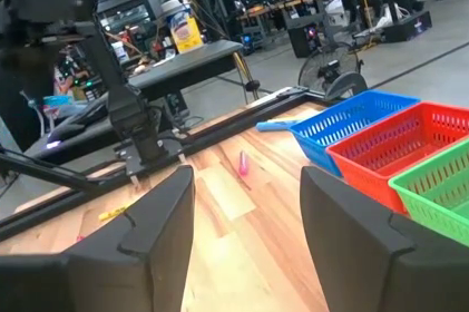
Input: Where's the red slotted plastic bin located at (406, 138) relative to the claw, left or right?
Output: For the red slotted plastic bin located at (406, 138), it's right.
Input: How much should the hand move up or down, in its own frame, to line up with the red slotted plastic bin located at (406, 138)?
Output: In gripper coordinates, the vertical correction needed to align with the red slotted plastic bin located at (406, 138) is 0.128 meters down.
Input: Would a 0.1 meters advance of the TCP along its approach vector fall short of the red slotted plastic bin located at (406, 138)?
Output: yes
